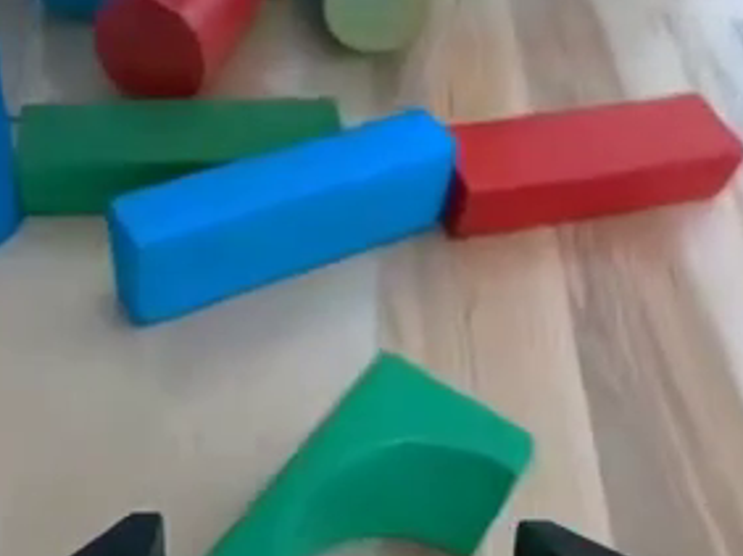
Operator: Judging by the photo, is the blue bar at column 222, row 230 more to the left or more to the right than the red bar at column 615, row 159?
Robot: left
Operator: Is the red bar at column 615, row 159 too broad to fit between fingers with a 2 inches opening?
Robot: no
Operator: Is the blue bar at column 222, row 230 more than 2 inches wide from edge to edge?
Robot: no
